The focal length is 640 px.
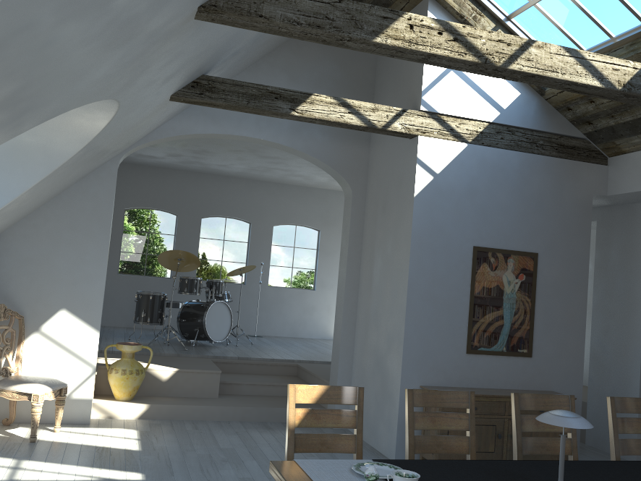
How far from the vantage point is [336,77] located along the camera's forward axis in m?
7.31

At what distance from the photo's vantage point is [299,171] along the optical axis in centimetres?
1092

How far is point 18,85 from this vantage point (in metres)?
2.87

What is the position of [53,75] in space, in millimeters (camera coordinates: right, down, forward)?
(-1287, -796, 3065)

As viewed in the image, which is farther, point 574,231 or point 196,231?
point 196,231

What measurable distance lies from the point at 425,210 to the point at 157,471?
3.31 m

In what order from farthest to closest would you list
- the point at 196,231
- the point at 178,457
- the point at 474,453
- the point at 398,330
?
the point at 196,231, the point at 398,330, the point at 178,457, the point at 474,453

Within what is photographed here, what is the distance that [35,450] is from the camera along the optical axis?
535 cm

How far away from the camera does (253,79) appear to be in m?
7.02

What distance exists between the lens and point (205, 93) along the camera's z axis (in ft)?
18.4

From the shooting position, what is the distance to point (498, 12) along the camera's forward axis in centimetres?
632

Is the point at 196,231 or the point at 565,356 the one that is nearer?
the point at 565,356

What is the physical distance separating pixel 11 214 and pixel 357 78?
13.0 feet

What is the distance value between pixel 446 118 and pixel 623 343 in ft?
10.6

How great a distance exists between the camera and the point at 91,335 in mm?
6416

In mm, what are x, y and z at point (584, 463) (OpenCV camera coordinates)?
(1437, 1215, 3539)

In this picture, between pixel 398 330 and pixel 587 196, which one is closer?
pixel 398 330

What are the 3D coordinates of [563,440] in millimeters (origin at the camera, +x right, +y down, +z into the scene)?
(1127, 928, 3002)

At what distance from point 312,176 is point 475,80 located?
204 inches

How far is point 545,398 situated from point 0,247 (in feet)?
16.7

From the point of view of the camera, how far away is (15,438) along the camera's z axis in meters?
5.64

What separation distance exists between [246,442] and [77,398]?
175cm

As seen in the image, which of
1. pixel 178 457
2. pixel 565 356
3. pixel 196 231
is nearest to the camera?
pixel 178 457
